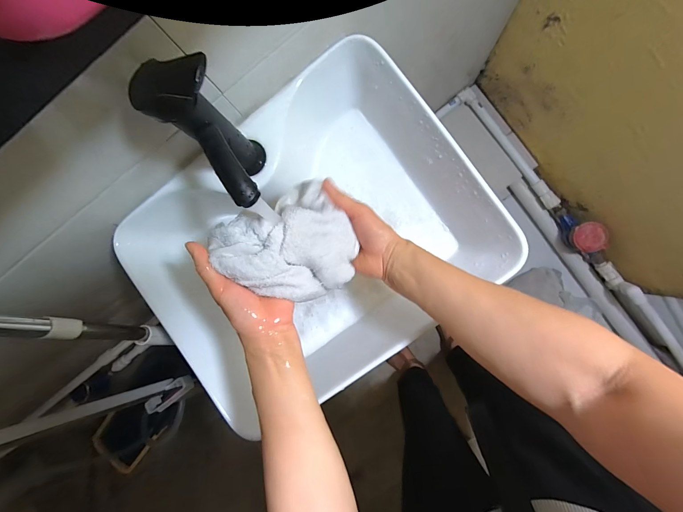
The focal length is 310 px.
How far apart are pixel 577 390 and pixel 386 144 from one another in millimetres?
399

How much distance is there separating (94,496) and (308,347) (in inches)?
58.60

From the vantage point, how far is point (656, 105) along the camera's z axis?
0.545 meters

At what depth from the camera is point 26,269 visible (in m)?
0.447

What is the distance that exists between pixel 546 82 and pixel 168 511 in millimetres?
2114

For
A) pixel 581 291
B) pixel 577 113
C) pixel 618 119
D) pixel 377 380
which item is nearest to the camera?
pixel 618 119

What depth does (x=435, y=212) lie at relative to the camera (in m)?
0.488

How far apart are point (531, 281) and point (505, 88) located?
0.576m

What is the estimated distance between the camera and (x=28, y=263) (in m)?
0.447

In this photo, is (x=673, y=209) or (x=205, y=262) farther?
(x=673, y=209)

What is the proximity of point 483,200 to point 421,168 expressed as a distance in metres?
0.105

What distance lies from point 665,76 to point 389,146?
0.464m

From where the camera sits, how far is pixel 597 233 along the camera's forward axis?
820mm

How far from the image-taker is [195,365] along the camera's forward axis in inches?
17.47

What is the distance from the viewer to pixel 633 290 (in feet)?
2.656

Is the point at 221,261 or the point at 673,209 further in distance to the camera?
the point at 673,209

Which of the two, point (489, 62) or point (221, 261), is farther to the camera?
point (489, 62)

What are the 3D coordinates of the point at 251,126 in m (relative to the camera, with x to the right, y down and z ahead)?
(-0.119, -0.171, 0.411)

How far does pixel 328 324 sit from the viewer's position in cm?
51.3

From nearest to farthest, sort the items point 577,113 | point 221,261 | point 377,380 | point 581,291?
point 221,261 → point 577,113 → point 581,291 → point 377,380

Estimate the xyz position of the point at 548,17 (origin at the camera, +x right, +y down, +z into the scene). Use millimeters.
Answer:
(411, -474, 619)

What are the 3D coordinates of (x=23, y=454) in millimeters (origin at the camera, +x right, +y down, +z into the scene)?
(-1306, 815, 1283)

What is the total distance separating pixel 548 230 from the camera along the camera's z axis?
3.130 feet
